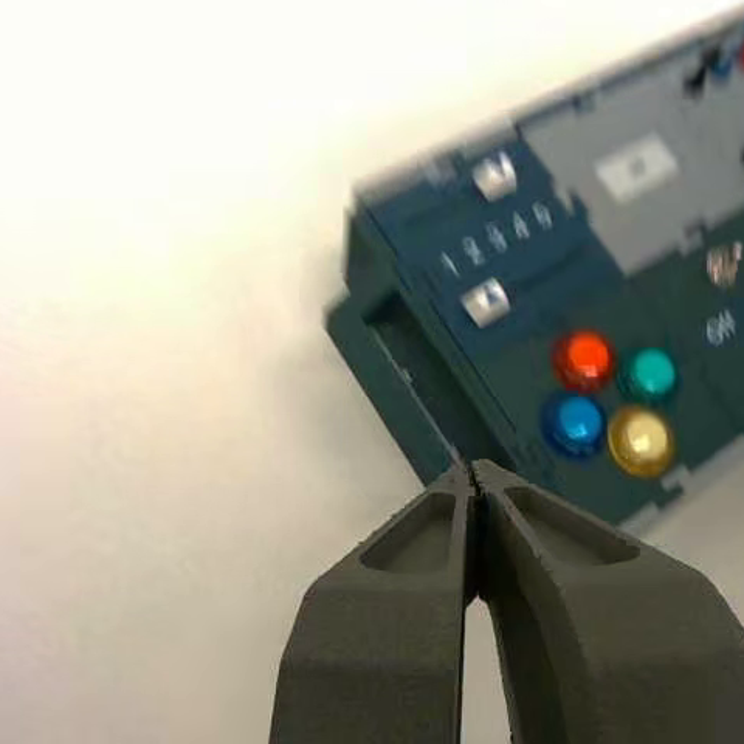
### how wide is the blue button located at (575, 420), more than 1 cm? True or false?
True.

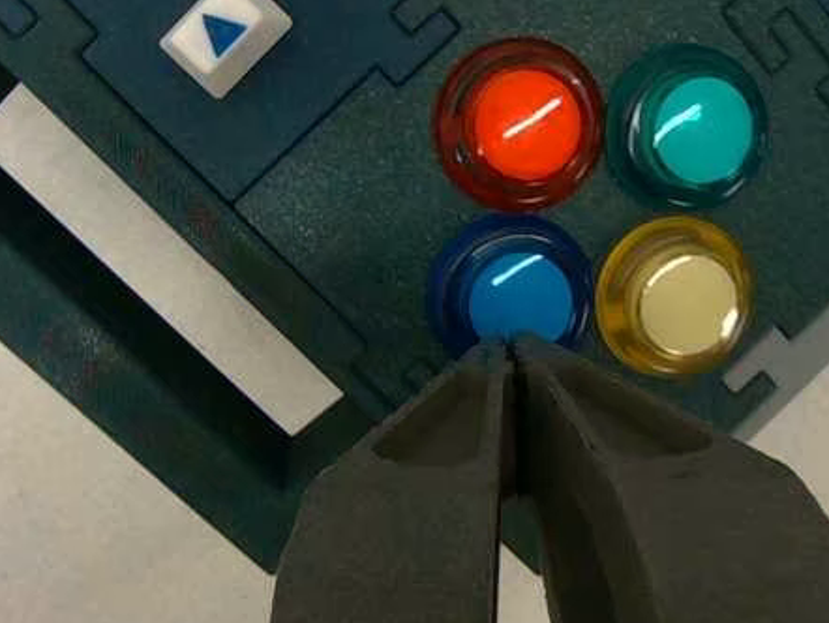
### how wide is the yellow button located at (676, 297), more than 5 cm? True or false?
False.

